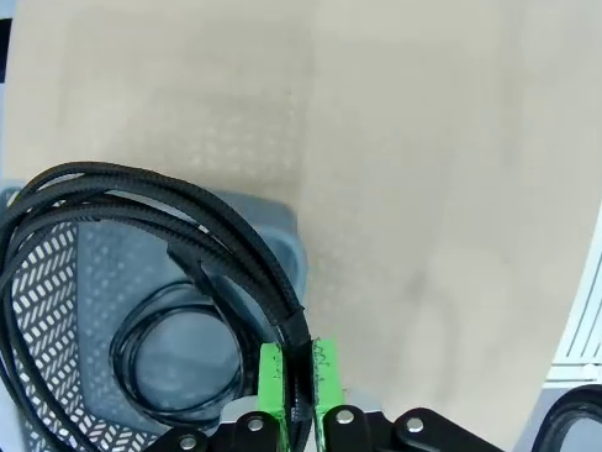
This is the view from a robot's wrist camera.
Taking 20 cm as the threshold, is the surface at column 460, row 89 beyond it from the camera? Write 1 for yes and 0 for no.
1
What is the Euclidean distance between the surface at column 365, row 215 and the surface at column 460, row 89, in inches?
Around 5.4 in.
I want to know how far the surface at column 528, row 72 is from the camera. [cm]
Its depth is about 34.5 cm.
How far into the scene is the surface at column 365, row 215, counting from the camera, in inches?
The camera is 15.1 in from the surface at column 365, row 215.
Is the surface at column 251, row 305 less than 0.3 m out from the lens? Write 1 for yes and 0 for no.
0
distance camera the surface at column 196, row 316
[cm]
40.7 cm.
